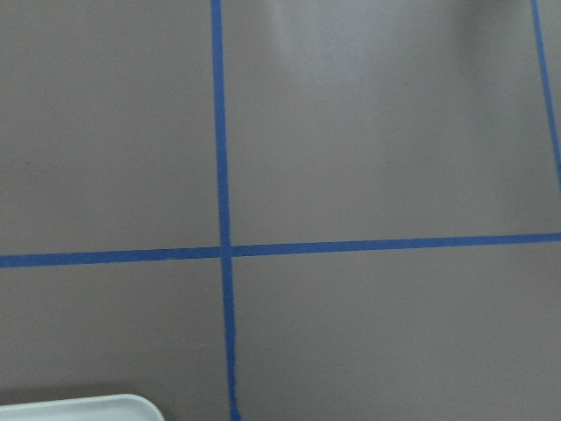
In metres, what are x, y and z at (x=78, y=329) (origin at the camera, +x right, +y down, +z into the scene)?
(-0.168, 0.097, 0.338)

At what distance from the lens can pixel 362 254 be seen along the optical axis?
1.307 ft

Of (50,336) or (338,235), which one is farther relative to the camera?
(338,235)

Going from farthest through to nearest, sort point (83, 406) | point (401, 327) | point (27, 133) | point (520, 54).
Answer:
point (520, 54) → point (401, 327) → point (27, 133) → point (83, 406)

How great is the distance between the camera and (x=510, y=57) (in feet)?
1.537

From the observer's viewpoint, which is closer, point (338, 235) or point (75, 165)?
point (75, 165)

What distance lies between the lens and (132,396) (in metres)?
0.332

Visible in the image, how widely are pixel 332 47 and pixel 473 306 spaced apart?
0.991 ft

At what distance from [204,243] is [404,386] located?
23.3 centimetres

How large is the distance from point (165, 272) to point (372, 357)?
0.208 meters

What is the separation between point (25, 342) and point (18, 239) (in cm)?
8.4

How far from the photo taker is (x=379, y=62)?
1.412ft

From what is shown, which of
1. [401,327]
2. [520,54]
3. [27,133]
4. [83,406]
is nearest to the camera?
[83,406]

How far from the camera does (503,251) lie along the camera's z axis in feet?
1.416

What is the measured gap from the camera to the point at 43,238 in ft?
1.118

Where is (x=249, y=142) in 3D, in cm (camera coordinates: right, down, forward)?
(-3.0, -6.7, 38.9)

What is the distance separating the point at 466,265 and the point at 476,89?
196mm

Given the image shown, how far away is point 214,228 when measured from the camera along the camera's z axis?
372 mm

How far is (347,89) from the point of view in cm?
41.9

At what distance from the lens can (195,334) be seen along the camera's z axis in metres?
0.356

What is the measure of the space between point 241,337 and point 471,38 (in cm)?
40.9

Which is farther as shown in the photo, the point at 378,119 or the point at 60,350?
the point at 378,119

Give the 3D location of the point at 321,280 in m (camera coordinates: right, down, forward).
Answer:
(0.038, 0.064, 0.386)
